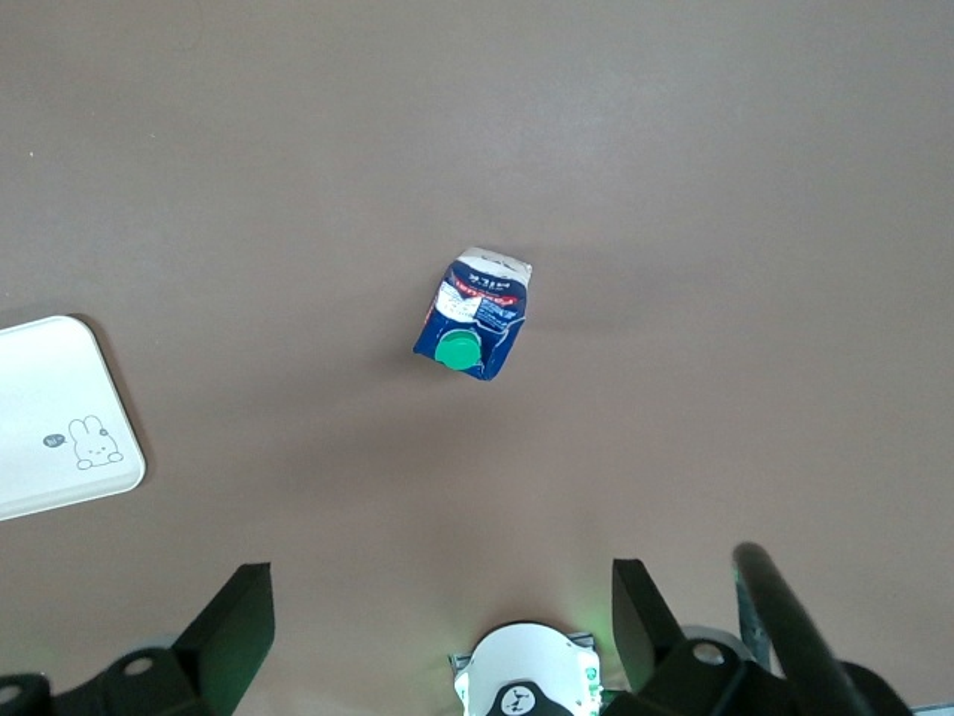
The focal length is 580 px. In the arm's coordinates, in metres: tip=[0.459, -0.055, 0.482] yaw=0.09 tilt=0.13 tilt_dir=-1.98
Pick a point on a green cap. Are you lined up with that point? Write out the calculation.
Green cap: at (458, 346)
Spot straight below the gripper: (486, 349)
Error right in the picture ≈ -0.022 m
Error up in the picture ≈ 0.005 m
Picture right, in the arm's axes = (cos(yaw), sin(yaw)) = (cos(0.09), sin(0.09)) = (0.996, 0.090)
Picture up, in the arm's axes = (-sin(yaw), cos(yaw)) = (-0.090, 0.996)
Move = error right * picture right + error up * picture up = -0.022 * (0.996, 0.090) + 0.005 * (-0.090, 0.996) = (-0.022, 0.003) m
Goal = tip + move = (0.459, -0.055) + (-0.022, 0.003) = (0.437, -0.052) m
Length of the move = sqrt((-0.022)^2 + 0.003^2) = 0.022 m
Lined up (within 0.02 m)? 0.022 >= 0.02, so no
